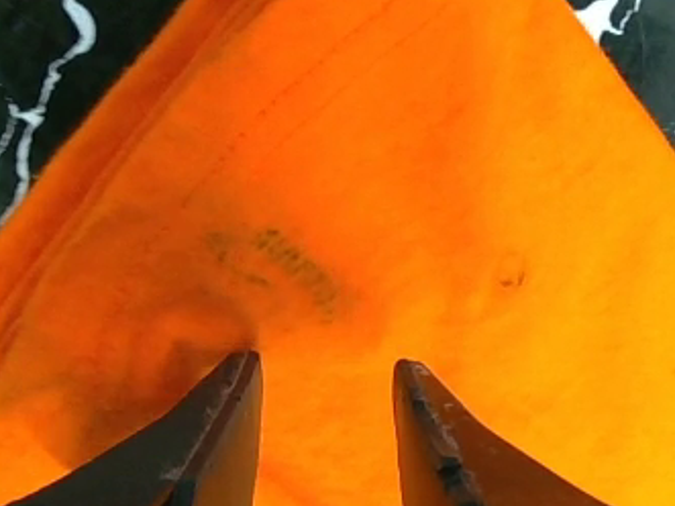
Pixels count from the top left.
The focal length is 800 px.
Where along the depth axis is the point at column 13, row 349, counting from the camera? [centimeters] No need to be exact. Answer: around 13cm
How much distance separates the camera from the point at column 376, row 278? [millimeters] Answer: around 153mm
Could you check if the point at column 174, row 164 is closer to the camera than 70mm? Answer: no
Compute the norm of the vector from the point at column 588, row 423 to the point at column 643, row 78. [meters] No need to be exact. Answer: around 0.09m
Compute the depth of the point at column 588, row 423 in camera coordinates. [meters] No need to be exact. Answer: around 0.20m
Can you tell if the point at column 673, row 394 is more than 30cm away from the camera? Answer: no
